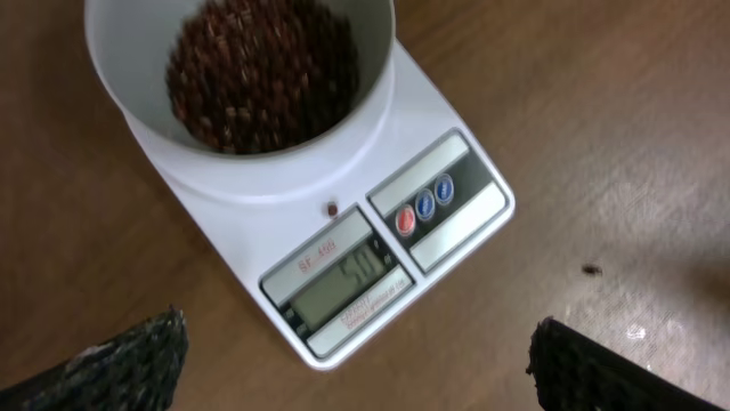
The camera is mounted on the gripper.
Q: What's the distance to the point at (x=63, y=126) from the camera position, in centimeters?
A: 21.8 centimetres
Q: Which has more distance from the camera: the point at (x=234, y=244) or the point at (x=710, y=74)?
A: the point at (x=710, y=74)
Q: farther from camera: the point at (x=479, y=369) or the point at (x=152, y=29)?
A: the point at (x=479, y=369)
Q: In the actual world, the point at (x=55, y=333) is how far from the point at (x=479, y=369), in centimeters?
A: 24.1 centimetres
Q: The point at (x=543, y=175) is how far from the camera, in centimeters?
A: 24.0 centimetres
